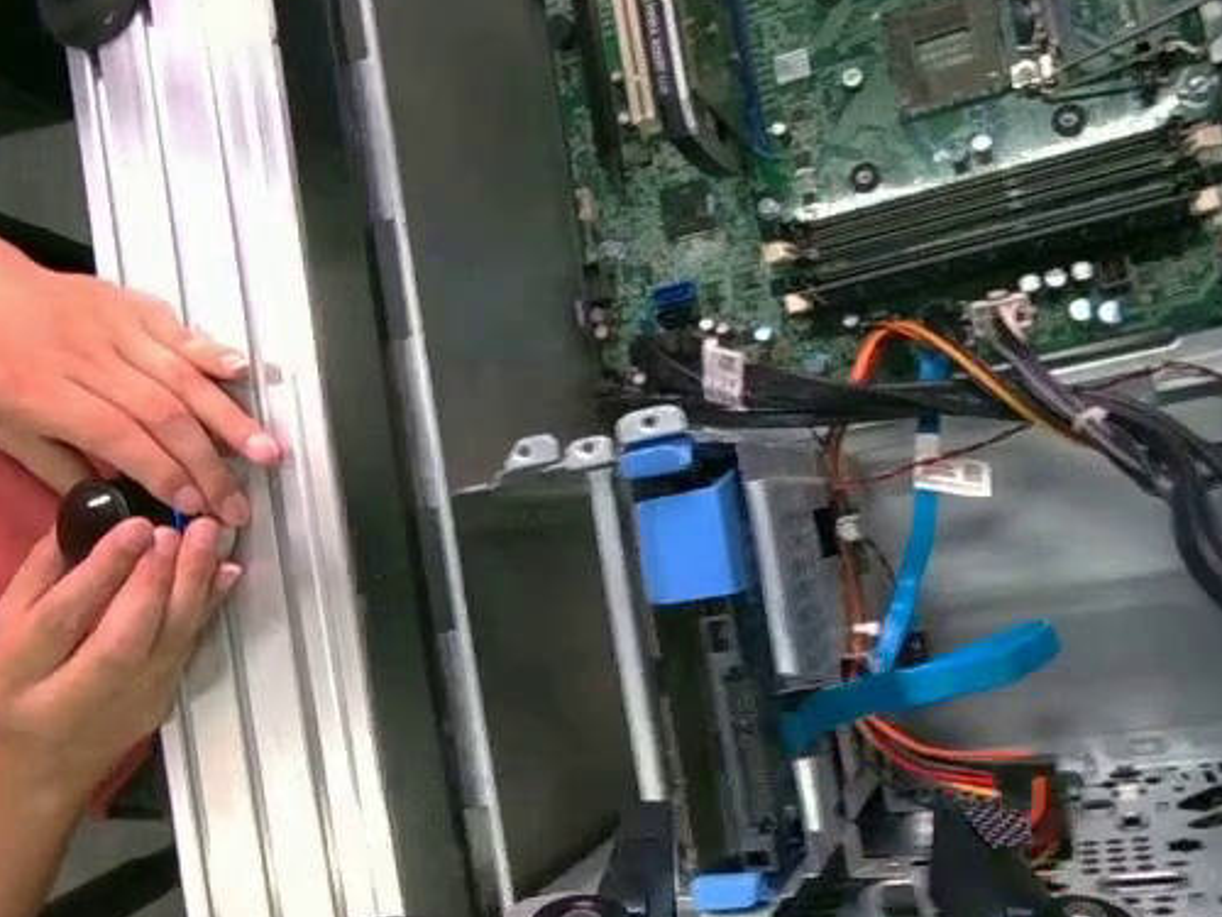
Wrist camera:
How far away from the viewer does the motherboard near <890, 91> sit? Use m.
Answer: 0.366 meters
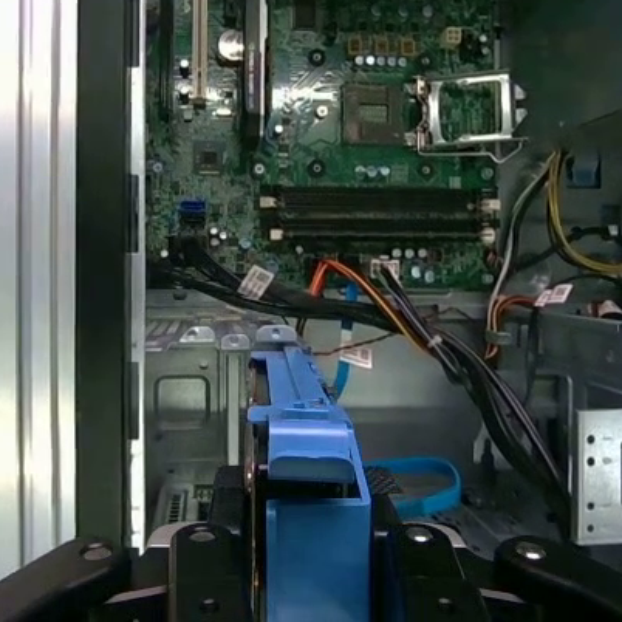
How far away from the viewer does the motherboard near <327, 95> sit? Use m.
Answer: 0.415 meters
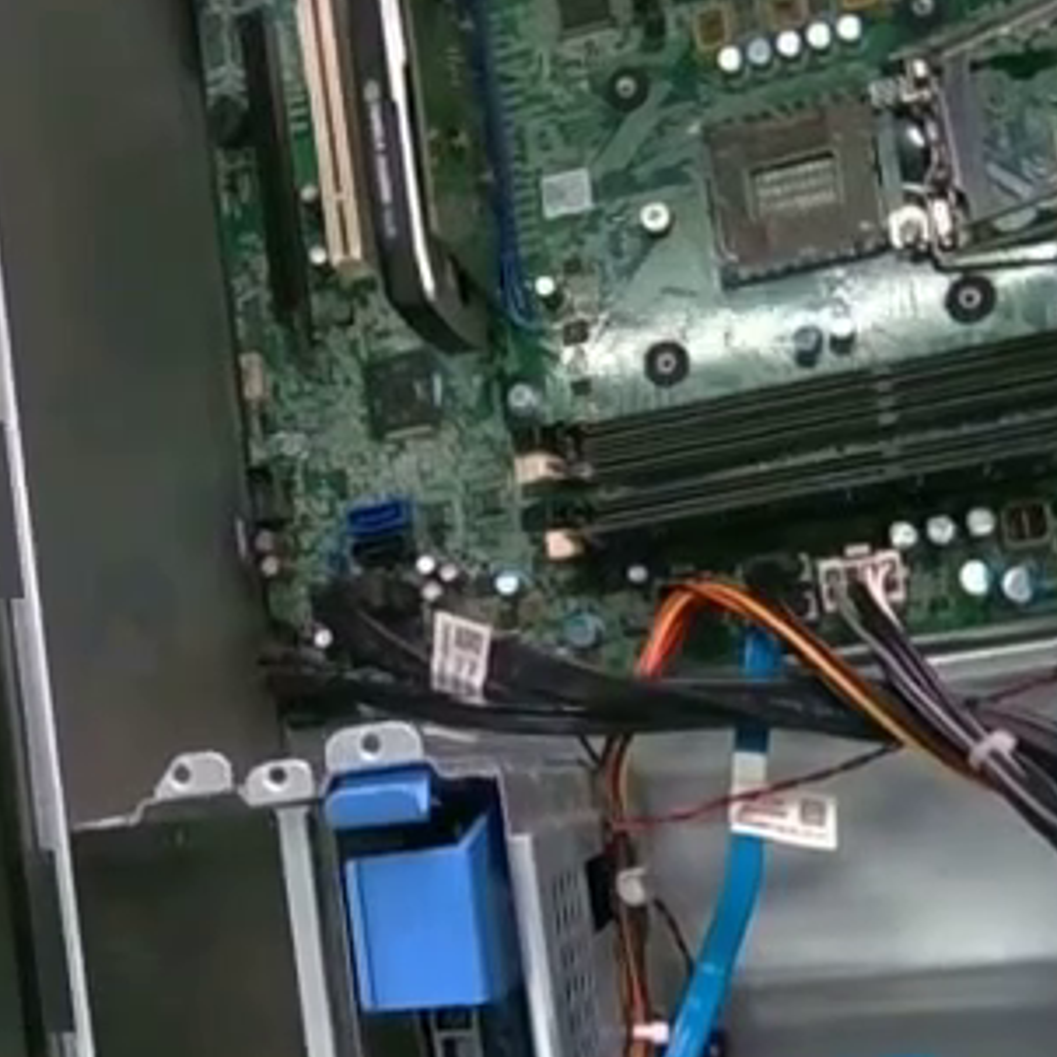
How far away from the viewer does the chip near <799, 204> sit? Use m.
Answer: 0.353 meters
